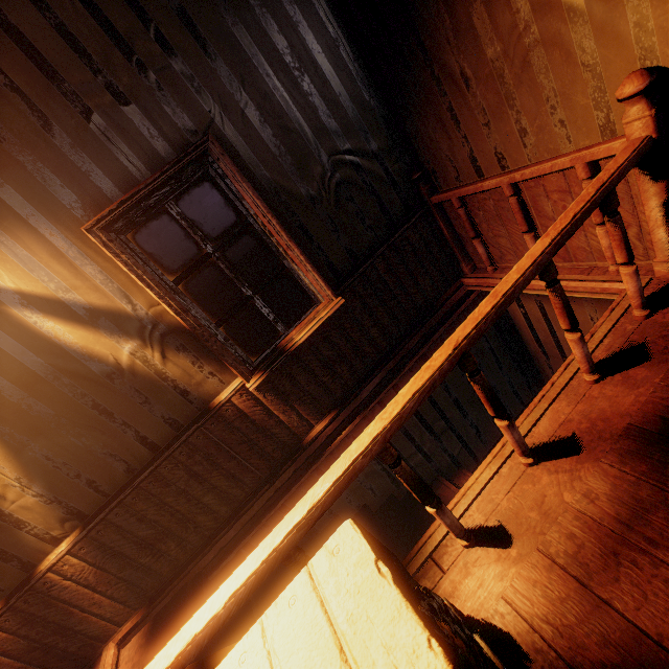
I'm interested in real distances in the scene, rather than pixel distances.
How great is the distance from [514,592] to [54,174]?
3.27m

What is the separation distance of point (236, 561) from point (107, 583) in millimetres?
956

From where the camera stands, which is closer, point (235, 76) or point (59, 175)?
point (59, 175)

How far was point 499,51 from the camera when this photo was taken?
1.95 meters

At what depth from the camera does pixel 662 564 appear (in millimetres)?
1195

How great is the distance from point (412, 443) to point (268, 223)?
2657 mm

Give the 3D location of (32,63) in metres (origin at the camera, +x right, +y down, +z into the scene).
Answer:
(-1.73, -1.56, 1.92)

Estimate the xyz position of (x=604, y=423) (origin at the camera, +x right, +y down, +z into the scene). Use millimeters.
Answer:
(1327, 439, 1643)

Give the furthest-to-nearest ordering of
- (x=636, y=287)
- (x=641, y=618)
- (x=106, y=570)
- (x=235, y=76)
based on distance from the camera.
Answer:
(x=106, y=570), (x=235, y=76), (x=636, y=287), (x=641, y=618)

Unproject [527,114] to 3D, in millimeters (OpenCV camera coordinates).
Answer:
(1197, -1366, 2076)

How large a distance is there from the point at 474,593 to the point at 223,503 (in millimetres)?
2069

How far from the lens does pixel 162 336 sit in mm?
2441

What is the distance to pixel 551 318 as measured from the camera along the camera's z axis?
10.5ft

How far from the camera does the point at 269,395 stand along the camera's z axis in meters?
2.81

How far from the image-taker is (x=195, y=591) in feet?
8.80

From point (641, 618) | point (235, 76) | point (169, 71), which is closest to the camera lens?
point (641, 618)

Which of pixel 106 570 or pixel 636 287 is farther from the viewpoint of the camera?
pixel 106 570

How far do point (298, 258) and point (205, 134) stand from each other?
3.46 feet

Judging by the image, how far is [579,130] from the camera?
1.93m

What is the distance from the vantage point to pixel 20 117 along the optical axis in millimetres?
1941

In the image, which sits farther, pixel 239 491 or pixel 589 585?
pixel 239 491

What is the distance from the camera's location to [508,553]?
150 centimetres

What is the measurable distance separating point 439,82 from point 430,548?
9.61 ft
